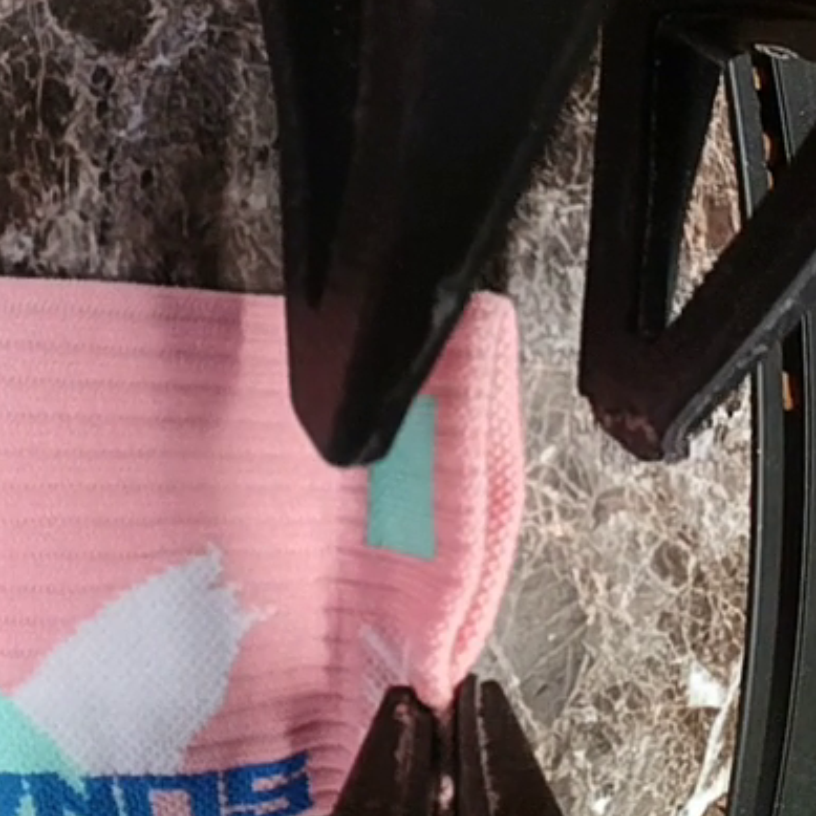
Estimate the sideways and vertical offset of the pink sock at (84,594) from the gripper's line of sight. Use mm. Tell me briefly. Go 50 mm to the left and 18 mm up.
